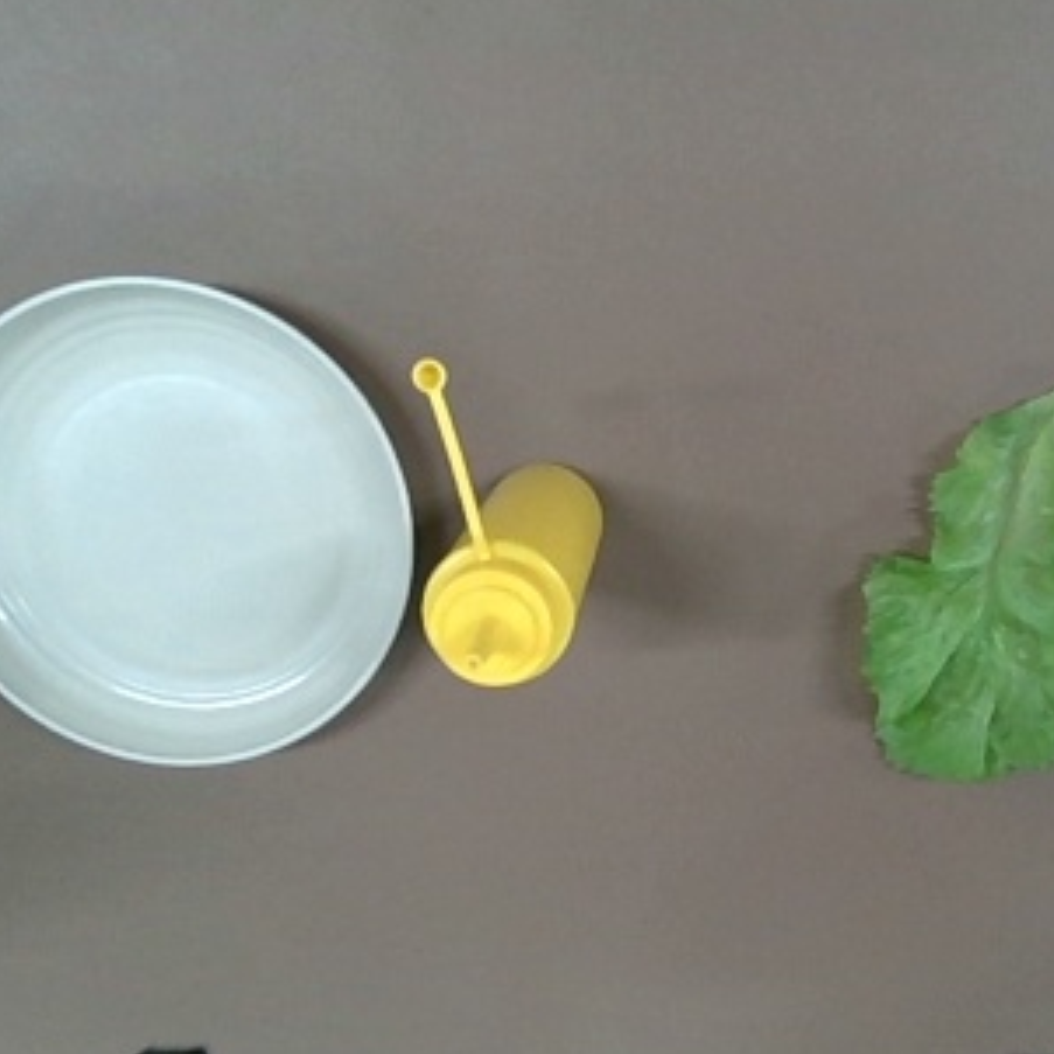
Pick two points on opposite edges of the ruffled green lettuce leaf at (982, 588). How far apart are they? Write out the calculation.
Actual size ≈ 13.9 cm
Opposite edges: (949, 460), (1029, 768)
Apparent size = √((1029 - 949)² + (768 - 460)²) = 318 px
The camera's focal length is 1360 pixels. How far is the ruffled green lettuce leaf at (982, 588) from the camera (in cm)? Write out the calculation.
Distance from the camera = focal length × actual size / apparent size = 1360 × 13.9 / 318 = 59.4 cm
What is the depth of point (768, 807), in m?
0.597
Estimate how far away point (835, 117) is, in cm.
51.7
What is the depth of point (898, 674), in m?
0.558
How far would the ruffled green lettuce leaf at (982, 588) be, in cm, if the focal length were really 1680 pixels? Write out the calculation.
Distance from the camera = focal length × actual size / apparent size = 1680 × 13.9 / 318 = 73.4 cm
